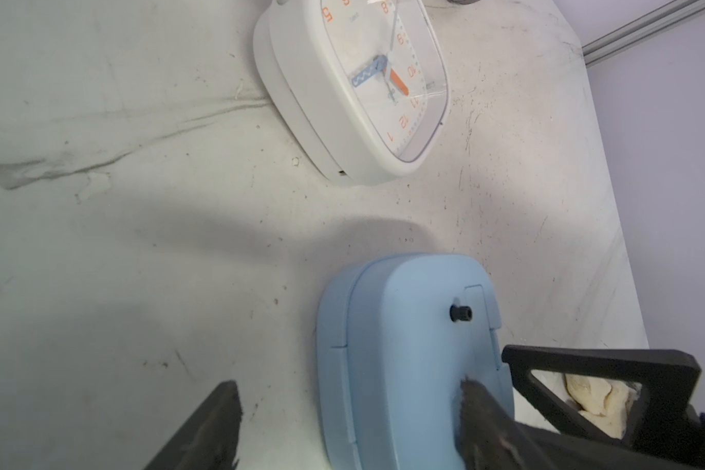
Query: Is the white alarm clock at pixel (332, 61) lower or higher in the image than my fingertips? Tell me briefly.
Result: The white alarm clock at pixel (332, 61) is higher in the image.
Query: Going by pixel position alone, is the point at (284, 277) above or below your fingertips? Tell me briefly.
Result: In the photo, the point at (284, 277) is above the fingertips.
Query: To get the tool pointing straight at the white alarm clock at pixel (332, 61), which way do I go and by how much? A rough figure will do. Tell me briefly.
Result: I'd say 1 cm to the left and 8 cm up.
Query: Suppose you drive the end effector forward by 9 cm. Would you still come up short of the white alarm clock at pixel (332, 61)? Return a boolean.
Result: false
